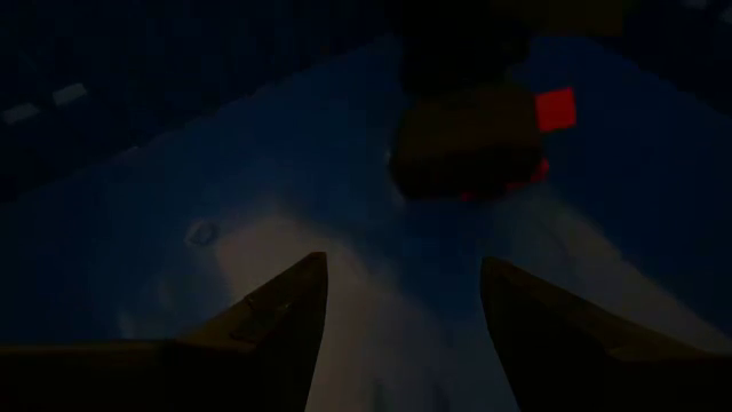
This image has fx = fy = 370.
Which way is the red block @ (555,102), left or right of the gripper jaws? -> Right.
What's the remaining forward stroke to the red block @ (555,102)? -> 7.9 inches.
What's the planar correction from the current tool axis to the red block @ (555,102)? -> Right 5.3 inches / up 1.3 inches.
